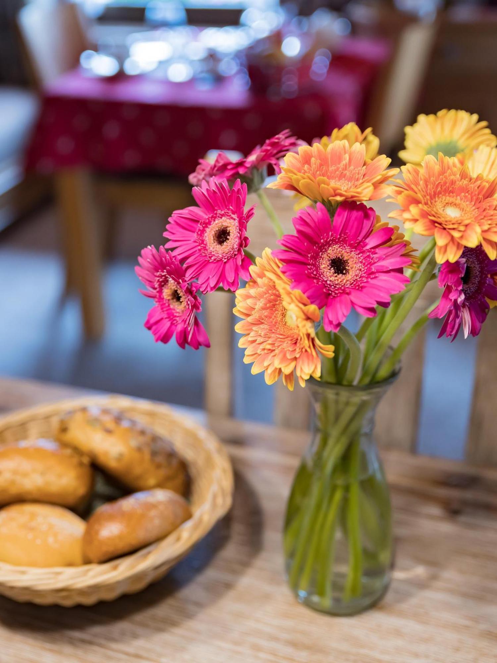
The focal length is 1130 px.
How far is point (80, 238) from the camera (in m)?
3.370
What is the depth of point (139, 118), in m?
2.985
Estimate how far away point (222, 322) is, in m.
1.787
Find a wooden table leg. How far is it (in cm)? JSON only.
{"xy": [81, 244], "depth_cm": 338.2}
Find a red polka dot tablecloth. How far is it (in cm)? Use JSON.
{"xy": [184, 118], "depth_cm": 294.7}
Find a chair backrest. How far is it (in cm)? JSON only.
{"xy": [397, 71], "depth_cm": 315.8}
